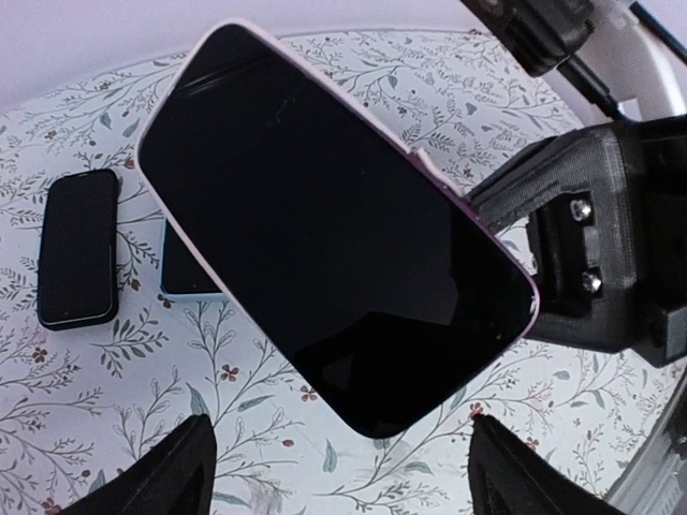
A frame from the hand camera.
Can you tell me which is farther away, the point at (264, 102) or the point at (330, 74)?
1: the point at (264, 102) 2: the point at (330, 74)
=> 2
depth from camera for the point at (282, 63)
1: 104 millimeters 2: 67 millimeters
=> 1
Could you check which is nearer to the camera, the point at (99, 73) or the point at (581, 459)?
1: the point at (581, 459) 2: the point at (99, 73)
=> 1
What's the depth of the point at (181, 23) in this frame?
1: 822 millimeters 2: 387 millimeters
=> 2
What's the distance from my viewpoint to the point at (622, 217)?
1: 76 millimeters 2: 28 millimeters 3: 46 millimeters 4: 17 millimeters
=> 1
